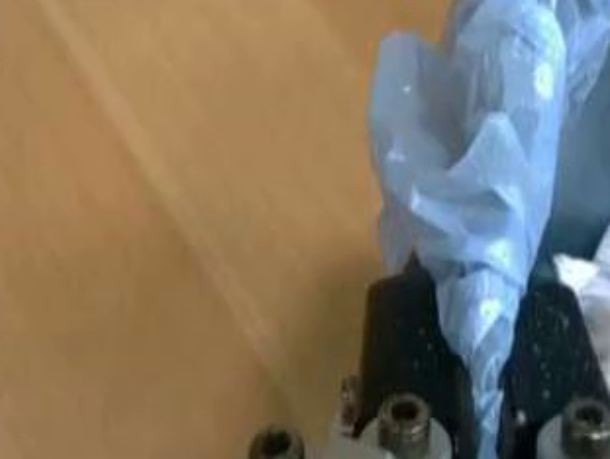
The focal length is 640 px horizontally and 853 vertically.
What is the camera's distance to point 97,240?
1.381 ft

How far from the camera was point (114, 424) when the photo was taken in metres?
0.382

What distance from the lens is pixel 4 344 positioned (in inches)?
15.97

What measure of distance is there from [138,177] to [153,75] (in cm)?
5.9

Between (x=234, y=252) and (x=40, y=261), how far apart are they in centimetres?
12.0

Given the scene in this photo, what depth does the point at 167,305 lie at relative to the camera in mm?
400

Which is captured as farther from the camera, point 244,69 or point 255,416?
point 244,69

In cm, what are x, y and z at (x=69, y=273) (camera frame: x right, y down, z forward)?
(-14.1, 2.1, 41.6)

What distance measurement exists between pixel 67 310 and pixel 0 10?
0.186 meters

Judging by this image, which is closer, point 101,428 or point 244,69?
point 101,428

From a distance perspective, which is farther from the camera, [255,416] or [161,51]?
[161,51]

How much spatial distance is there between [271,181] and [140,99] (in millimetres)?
103

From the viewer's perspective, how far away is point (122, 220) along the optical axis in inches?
16.66

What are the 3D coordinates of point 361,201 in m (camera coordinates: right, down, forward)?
(0.038, -0.013, 0.404)

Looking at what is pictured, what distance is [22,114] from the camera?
1.503ft

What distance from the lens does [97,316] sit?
1.328 feet

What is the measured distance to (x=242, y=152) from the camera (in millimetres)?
427

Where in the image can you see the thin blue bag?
[471, 163]
